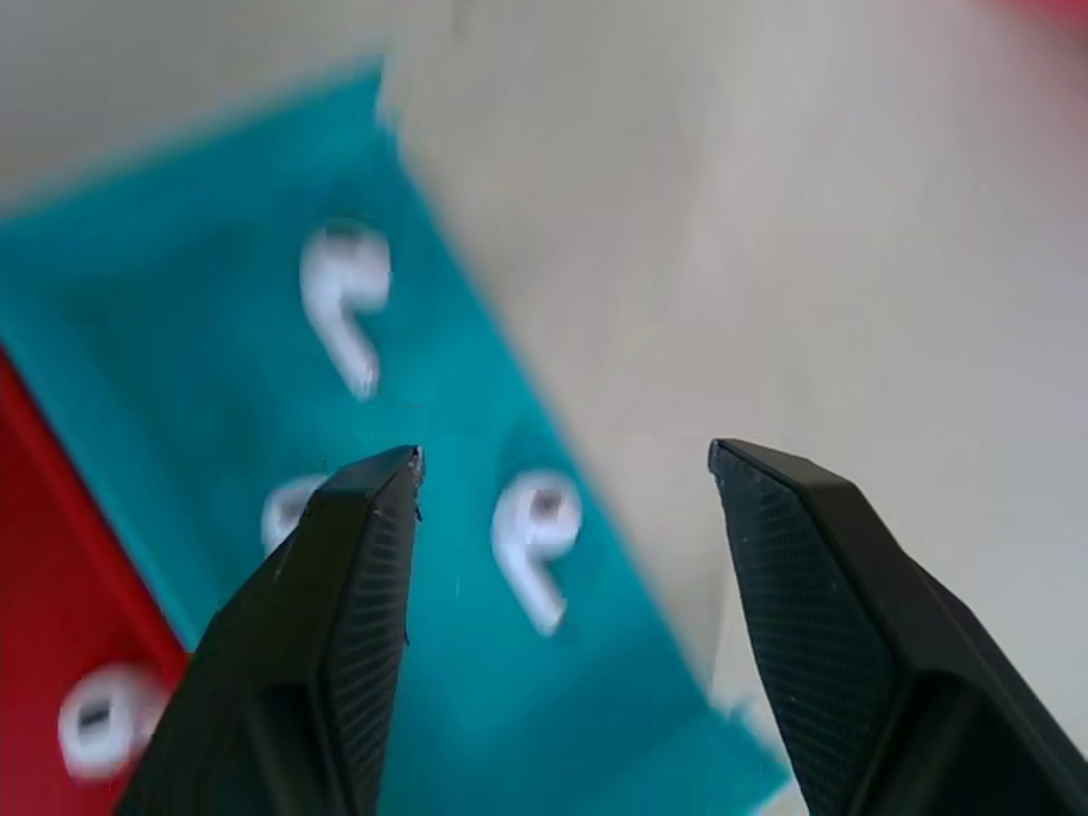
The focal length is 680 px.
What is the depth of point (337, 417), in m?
0.162
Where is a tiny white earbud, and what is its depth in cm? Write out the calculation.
Location: (538, 510)
Edges: (522, 603), (545, 471)
Size in pixels = √((545 − 522)² + (603 − 471)²) = 134 px
True size ≈ 3.3 cm
Depth = focal length × true size ÷ size in pixels = 680 × 3.3 ÷ 134 = 16.7 cm
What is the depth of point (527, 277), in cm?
17.8
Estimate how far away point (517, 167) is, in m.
0.181
